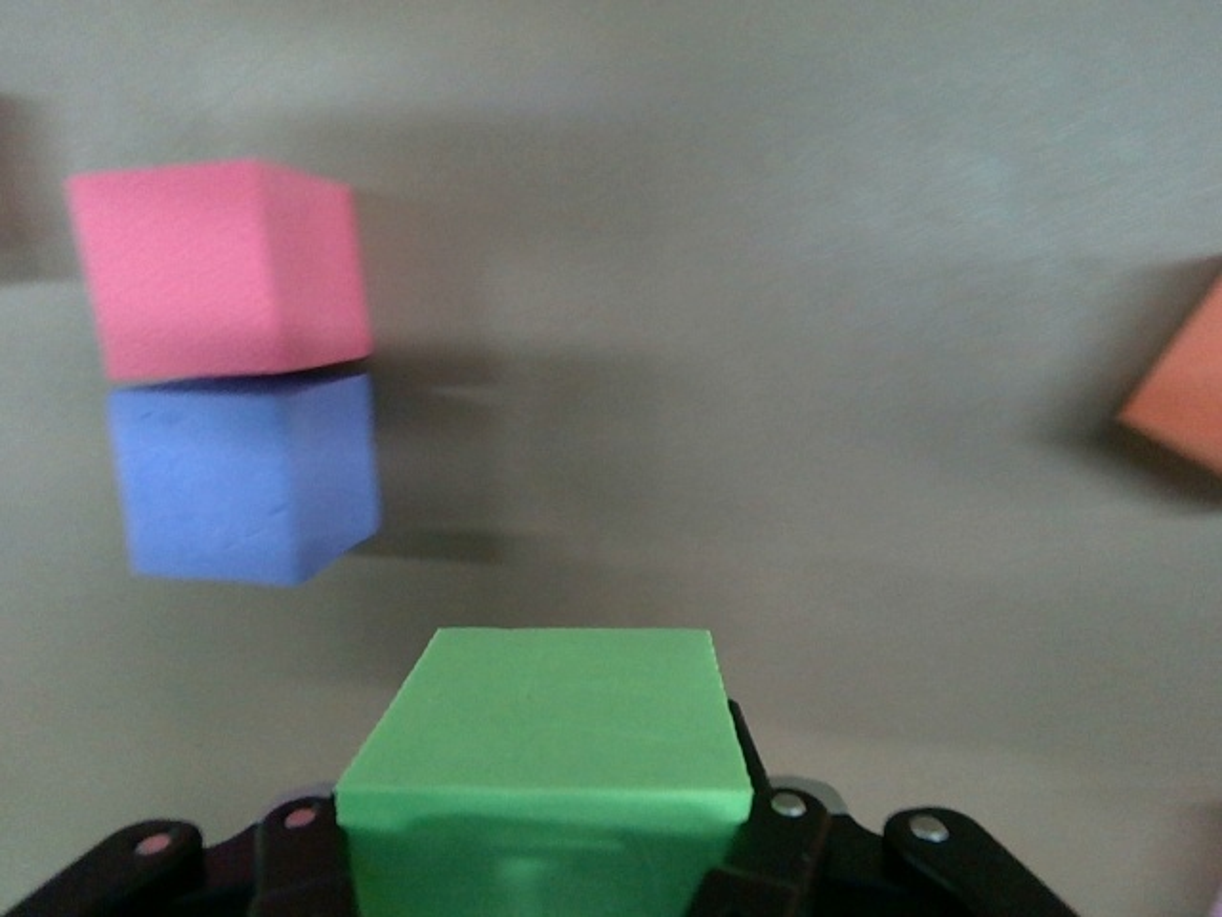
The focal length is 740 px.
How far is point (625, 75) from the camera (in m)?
0.235
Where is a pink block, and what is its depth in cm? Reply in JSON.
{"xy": [222, 266], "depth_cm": 20.6}
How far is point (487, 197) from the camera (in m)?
0.250
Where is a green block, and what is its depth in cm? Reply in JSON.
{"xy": [545, 772], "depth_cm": 11.1}
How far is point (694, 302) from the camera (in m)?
0.250
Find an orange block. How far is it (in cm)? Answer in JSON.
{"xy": [1173, 405], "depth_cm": 23.0}
